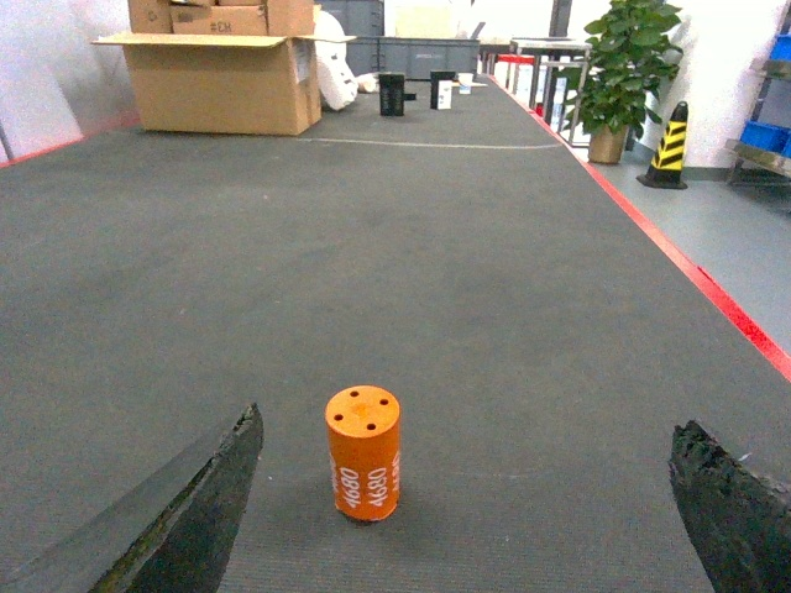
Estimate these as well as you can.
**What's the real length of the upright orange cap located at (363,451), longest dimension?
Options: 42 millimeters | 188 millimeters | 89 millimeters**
89 millimeters

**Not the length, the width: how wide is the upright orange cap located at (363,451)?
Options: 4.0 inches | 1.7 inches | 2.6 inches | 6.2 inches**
1.7 inches

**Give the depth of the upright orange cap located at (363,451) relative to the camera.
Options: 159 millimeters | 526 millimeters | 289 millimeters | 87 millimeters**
289 millimeters

